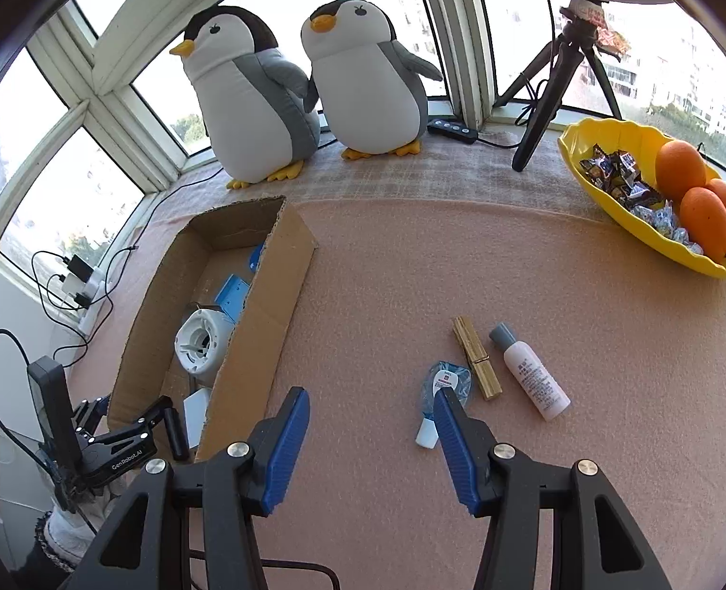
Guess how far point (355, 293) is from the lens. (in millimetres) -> 245 mm
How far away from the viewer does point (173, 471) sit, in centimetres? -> 6.2 cm
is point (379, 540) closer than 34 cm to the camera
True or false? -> true
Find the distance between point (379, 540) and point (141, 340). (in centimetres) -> 29.4 cm
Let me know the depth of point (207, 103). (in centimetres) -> 30.2 cm
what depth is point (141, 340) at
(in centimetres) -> 24.7 cm
